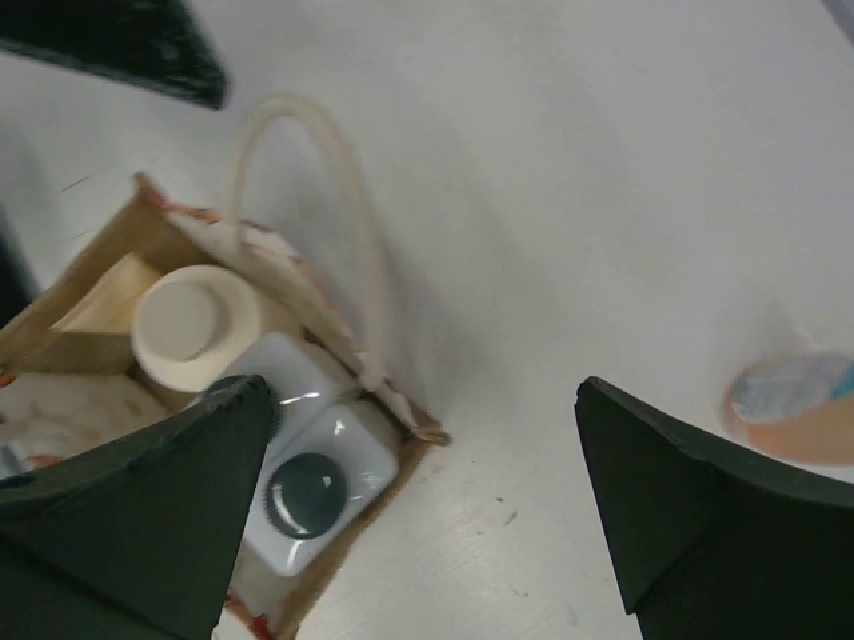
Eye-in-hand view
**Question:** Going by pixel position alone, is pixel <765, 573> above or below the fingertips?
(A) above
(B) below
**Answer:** B

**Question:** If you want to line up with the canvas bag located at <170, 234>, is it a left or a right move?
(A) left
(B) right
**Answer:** A

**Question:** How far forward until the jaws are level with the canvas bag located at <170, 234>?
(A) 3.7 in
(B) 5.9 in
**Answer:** B

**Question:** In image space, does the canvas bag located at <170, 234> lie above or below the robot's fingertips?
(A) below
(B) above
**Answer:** B

